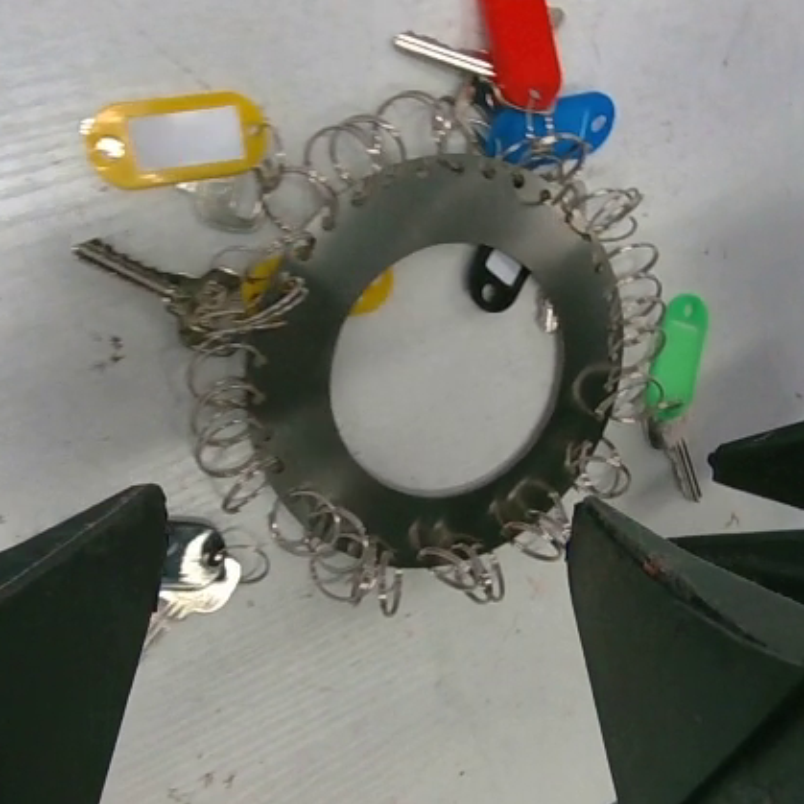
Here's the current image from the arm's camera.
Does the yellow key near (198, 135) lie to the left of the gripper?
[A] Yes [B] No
A
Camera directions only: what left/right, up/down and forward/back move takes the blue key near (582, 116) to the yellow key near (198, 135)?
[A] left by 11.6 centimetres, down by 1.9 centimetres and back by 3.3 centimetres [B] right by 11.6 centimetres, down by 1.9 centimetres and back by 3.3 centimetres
A
